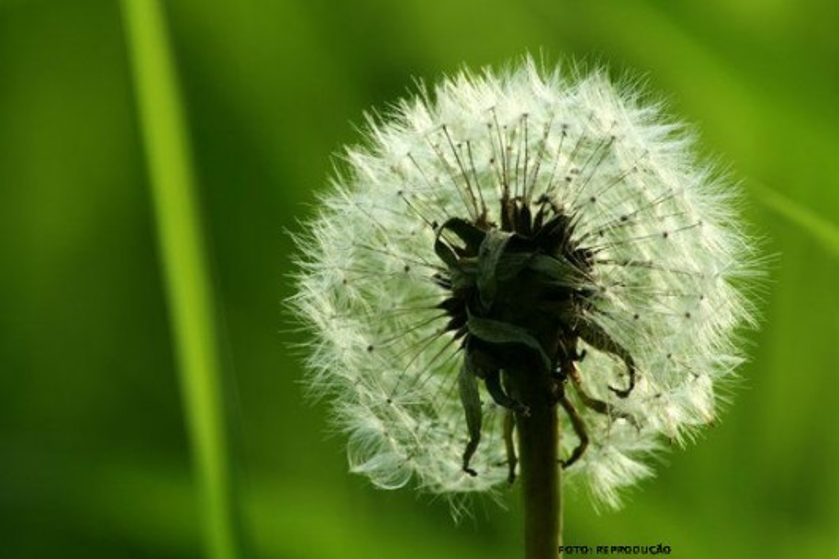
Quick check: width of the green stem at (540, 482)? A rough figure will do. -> Approximately 3 millimetres.
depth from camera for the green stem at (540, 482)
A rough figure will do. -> Approximately 201 millimetres.
